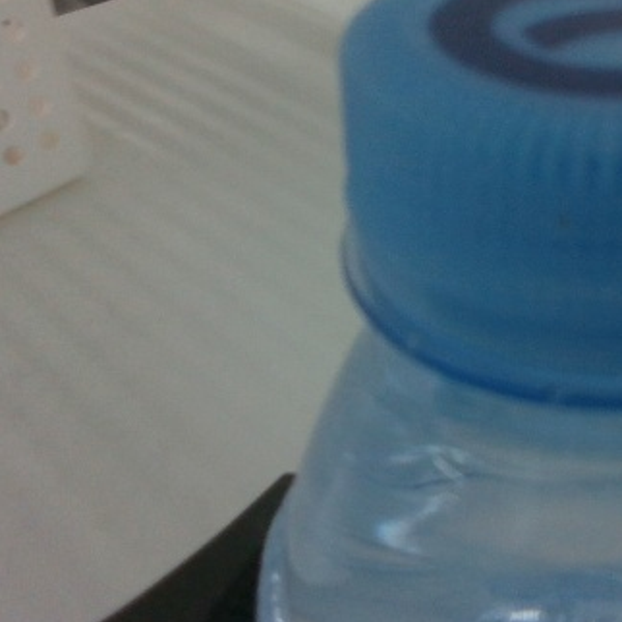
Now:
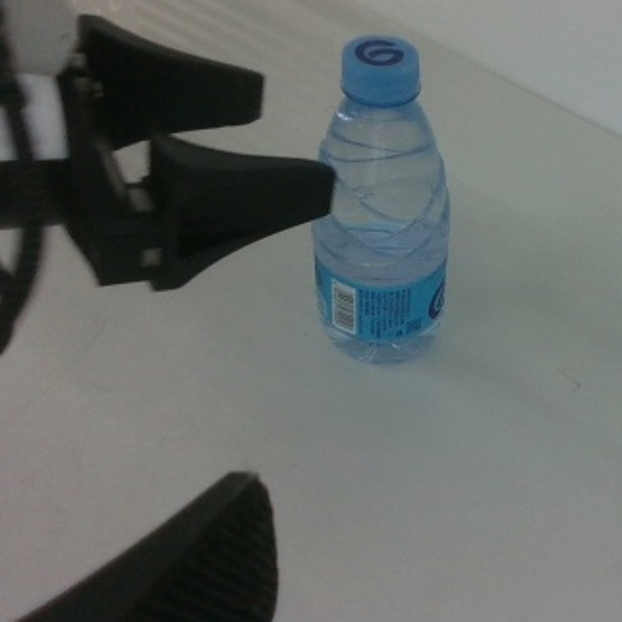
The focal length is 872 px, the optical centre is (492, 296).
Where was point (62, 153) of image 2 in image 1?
moved
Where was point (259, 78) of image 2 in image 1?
moved
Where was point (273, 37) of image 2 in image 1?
[311, 124]
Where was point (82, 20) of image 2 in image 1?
moved
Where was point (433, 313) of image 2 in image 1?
out of view
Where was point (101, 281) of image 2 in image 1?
moved
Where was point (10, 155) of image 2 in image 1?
moved
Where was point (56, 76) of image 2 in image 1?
moved
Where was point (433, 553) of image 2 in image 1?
out of view
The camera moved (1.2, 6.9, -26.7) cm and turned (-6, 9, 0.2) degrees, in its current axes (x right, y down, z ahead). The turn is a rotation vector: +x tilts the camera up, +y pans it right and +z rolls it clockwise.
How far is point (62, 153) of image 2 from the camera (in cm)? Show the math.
Same point in image 1: it moved, so can't triangulate
Depth ~ 28.2 cm
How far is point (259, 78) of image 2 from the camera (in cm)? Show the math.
Same point in image 1: it moved, so can't triangulate
Depth ~ 37.4 cm
